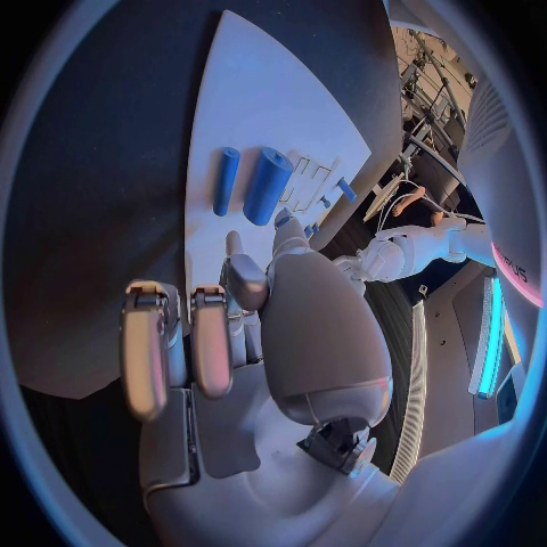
Question: What's the camera's distance to pixel (263, 104)?
Answer: 3.6 inches.

Question: Range to pixel (179, 267)?
Answer: 6.7 inches.

Question: Pixel (378, 157) — depth?
Answer: 13.3 inches.

Question: What's the depth to pixel (147, 251)?
Answer: 4.7 inches.

